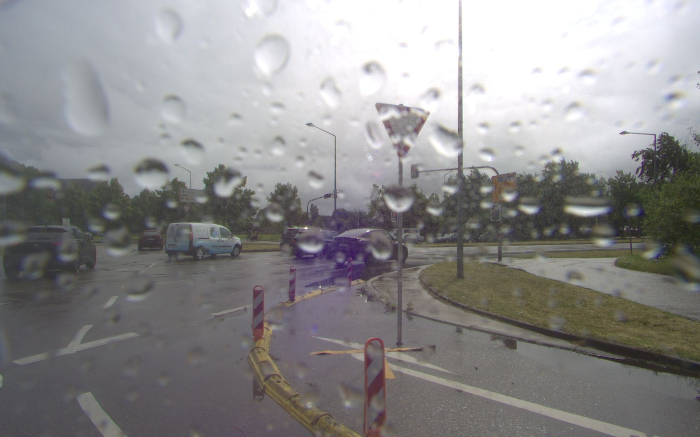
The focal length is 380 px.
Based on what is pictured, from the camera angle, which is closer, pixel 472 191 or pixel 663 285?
pixel 663 285

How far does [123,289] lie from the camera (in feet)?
31.0

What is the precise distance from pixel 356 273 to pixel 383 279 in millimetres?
1676

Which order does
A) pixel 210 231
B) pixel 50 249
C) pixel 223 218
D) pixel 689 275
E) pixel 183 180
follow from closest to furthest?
pixel 50 249
pixel 689 275
pixel 210 231
pixel 183 180
pixel 223 218

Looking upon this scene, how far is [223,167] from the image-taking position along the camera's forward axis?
175 ft

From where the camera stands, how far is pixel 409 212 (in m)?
52.7

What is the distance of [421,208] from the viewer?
52923 millimetres

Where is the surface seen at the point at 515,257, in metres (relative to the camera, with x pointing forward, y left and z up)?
(24.68, -10.53, -2.41)

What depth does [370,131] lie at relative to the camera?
533 cm

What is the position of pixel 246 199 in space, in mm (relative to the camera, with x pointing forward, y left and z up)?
(52855, 14345, 2527)

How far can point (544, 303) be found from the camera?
8.36 meters

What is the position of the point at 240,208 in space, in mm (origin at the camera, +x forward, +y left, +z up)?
(54529, 15542, 1403)

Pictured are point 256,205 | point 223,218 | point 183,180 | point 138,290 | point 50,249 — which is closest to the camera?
point 138,290

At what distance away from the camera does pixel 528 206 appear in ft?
202

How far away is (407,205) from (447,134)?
46.9 meters

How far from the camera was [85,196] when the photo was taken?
65.4 m

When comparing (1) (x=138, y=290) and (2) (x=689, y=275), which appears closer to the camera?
(1) (x=138, y=290)

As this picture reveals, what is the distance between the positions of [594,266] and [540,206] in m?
48.8

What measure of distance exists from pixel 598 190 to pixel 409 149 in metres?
77.8

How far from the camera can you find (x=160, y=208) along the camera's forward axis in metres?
54.9

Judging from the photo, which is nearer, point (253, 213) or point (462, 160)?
point (462, 160)

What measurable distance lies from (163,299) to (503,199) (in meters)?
18.6

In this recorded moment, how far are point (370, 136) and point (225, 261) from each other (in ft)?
46.2
